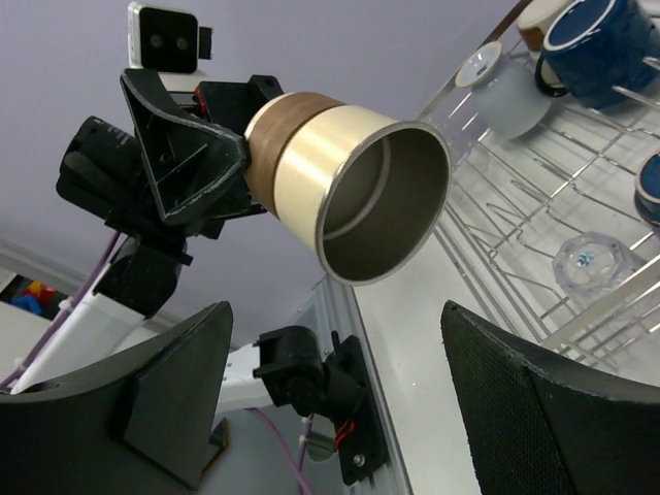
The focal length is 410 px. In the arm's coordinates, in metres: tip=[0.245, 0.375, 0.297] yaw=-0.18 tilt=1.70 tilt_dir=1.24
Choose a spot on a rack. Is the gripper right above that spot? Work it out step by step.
Rack: pixel (528, 193)
Going straight down, the gripper lands: below the image
Gap right in the image ≈ 0.045 m
Gap up in the image ≈ 0.315 m
Image right, in the arm's axes = (cos(yaw), sin(yaw)) = (cos(-0.18), sin(-0.18)) = (0.984, -0.179)
Image up, in the arm's axes = (-sin(yaw), cos(yaw)) = (0.179, 0.984)
Move = gap right × image right + gap up × image up = 0.045 × (0.984, -0.179) + 0.315 × (0.179, 0.984) = (0.101, 0.302) m
New position = tip + move = (0.245, 0.375) + (0.101, 0.302) = (0.346, 0.677) m
Distance to move = √(0.101² + 0.302²) = 0.318 m
Lined up (within 0.02 m)? 0.318 ≥ 0.02, so no
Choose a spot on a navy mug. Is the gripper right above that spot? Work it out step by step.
Navy mug: pixel (596, 45)
Going straight down, the gripper lands: below the image
Gap right in the image ≈ 0.177 m
Gap up in the image ≈ 0.310 m
Image right, in the arm's axes = (cos(yaw), sin(yaw)) = (cos(-0.18), sin(-0.18)) = (0.984, -0.179)
Image up, in the arm's axes = (-sin(yaw), cos(yaw)) = (0.179, 0.984)
Move = gap right × image right + gap up × image up = 0.177 × (0.984, -0.179) + 0.310 × (0.179, 0.984) = (0.230, 0.273) m
New position = tip + move = (0.245, 0.375) + (0.230, 0.273) = (0.475, 0.648) m
Distance to move = √(0.230² + 0.273²) = 0.357 m
Lined up (within 0.02 m)? 0.357 ≥ 0.02, so no
